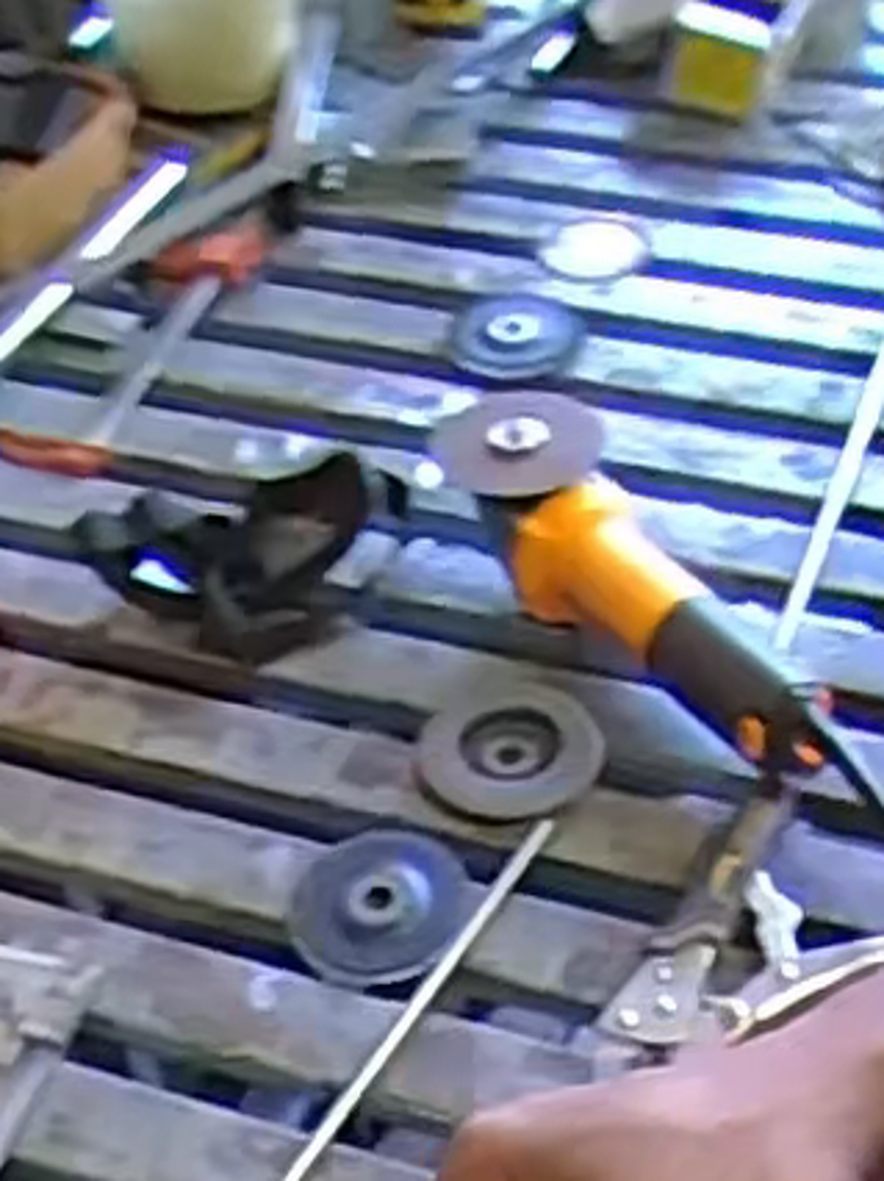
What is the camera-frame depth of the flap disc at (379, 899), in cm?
88.8
